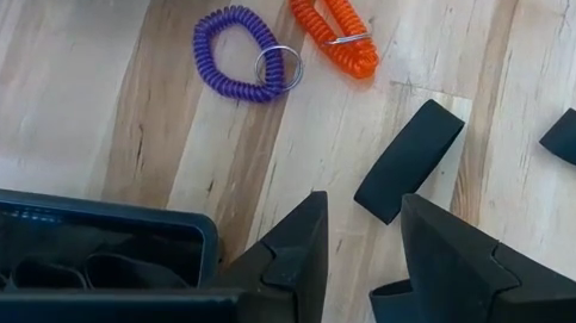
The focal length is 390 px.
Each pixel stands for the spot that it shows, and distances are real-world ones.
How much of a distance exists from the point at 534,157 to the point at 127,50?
21.1 cm

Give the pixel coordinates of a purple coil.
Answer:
[235, 55]

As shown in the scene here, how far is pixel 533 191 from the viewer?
0.544ft

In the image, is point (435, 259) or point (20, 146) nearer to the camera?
point (435, 259)

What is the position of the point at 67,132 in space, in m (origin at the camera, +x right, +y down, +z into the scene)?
(-0.114, -0.015, 0.212)

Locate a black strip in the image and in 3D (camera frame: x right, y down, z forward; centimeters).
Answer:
(412, 162), at (5.5, 0.1, 16.8)

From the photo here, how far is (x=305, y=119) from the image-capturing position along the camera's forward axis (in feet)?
0.621

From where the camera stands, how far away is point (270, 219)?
0.187m

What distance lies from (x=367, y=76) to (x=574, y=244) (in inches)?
4.72

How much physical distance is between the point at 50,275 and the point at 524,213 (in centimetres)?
20.9

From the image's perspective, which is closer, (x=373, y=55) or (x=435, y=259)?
(x=435, y=259)

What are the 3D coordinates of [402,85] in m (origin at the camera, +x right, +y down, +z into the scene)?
(0.056, -0.037, 0.182)

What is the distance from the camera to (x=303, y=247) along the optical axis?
7.3 cm

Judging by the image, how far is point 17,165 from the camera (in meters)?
0.216

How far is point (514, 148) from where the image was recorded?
0.169 m

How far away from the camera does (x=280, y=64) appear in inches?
7.46

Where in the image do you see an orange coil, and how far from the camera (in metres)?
[330,26], 0.190 metres

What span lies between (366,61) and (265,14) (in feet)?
0.201

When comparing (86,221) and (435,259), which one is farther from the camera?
(86,221)

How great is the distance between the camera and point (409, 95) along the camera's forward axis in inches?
7.13
